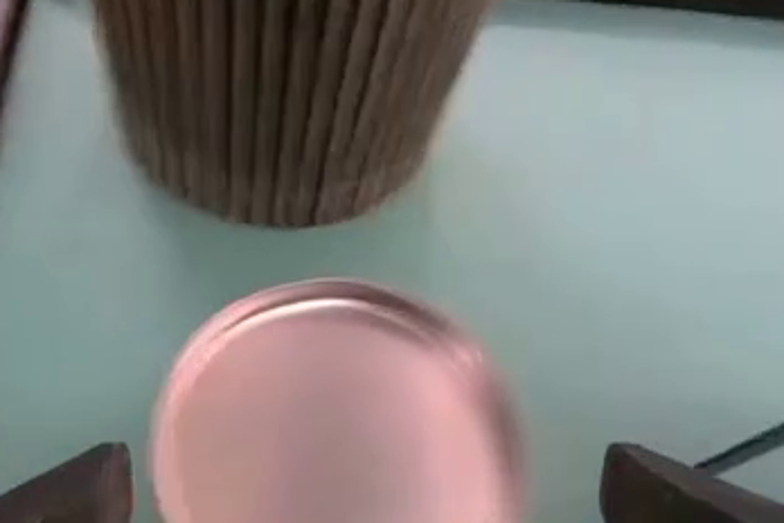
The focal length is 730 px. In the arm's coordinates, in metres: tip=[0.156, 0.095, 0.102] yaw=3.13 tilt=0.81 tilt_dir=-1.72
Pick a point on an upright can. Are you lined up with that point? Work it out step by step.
Upright can: pixel (332, 458)
Where the gripper would land if lowered straight down: (342, 511)
Gap right in the picture ≈ -0.002 m
Gap up in the picture ≈ 0.010 m
Picture right, in the arm's axes = (cos(yaw), sin(yaw)) = (cos(3.13), sin(3.13)) = (-1.000, 0.012)
Picture up, in the arm's axes = (-sin(yaw), cos(yaw)) = (-0.012, -1.000)
Move = gap right * picture right + gap up * picture up = -0.002 * (-1.000, 0.012) + 0.010 * (-0.012, -1.000) = (0.002, -0.010) m
New position = tip + move = (0.156, 0.095) + (0.002, -0.010) = (0.158, 0.085) m
Distance to move = sqrt(0.002^2 + (-0.010)^2) = 0.010 m
Lined up (within 0.02 m)? 0.010 < 0.02, so yes
